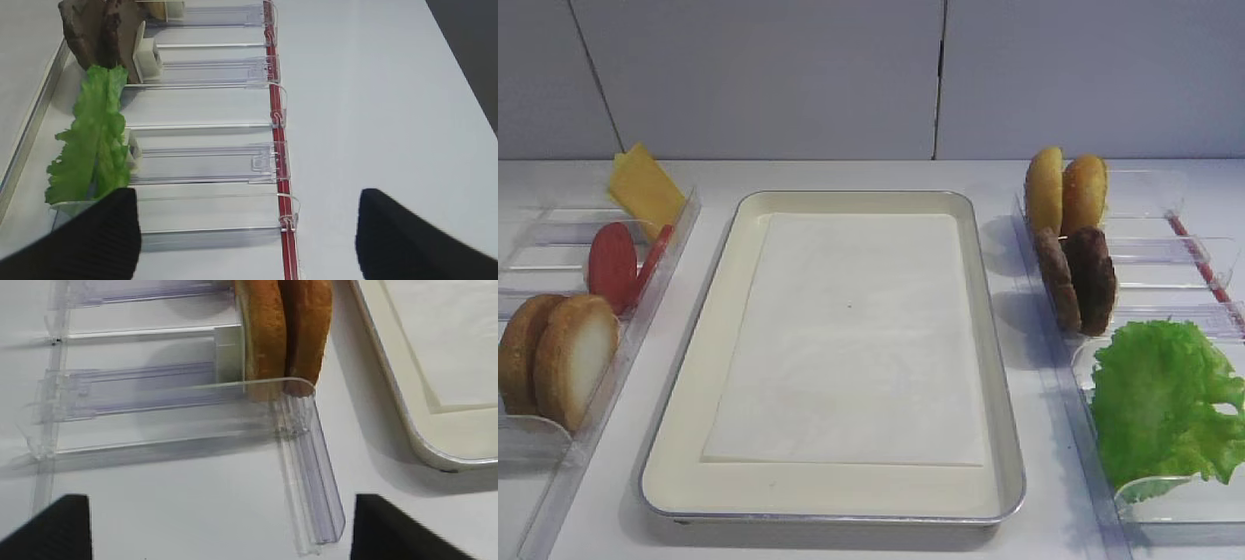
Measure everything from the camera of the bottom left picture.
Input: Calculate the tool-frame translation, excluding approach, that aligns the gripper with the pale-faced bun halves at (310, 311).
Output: Right 49 mm, up 27 mm.
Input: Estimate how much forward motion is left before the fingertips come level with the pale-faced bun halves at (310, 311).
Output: Approximately 160 mm.
